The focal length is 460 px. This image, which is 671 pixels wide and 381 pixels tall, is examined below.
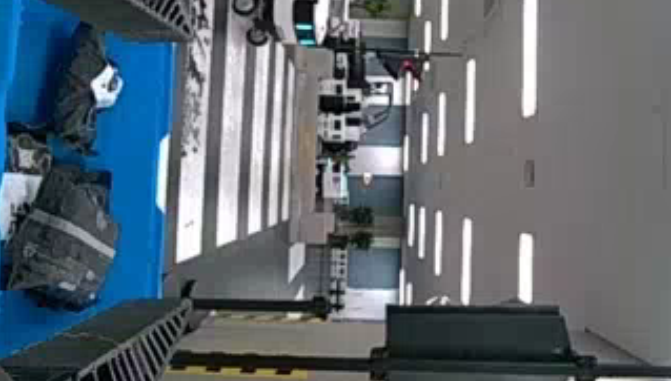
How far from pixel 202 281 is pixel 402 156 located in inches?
418.44

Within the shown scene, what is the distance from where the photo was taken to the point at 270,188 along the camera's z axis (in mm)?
5308

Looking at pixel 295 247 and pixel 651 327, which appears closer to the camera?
pixel 651 327

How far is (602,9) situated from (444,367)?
2.891 m

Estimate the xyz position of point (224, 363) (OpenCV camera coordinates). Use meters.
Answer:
(-0.418, 0.650, 1.763)

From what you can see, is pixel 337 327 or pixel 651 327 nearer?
pixel 651 327

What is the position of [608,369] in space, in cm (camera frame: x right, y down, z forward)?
(101.5, 66.6, 165.8)

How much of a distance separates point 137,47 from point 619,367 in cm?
190.2

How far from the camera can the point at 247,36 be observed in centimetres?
399.9

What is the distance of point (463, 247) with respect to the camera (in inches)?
279.73

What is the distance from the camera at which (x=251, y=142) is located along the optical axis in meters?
4.332

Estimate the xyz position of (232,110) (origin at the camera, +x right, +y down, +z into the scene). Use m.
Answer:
(-0.824, -0.645, 3.675)

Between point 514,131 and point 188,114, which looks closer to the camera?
point 188,114

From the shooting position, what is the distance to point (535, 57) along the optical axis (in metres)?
4.423

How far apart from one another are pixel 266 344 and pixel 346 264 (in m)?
11.031

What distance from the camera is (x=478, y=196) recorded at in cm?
632.9

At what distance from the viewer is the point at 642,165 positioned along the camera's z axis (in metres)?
2.621

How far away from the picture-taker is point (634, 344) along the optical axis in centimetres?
264.5

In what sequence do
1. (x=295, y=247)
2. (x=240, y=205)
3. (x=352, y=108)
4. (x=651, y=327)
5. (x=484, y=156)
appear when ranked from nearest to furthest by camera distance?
1. (x=651, y=327)
2. (x=240, y=205)
3. (x=484, y=156)
4. (x=295, y=247)
5. (x=352, y=108)

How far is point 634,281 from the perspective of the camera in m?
2.669

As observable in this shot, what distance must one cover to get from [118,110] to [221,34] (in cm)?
305.7

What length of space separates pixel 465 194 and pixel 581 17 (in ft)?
12.818

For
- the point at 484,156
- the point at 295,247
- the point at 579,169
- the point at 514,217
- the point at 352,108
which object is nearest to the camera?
the point at 579,169
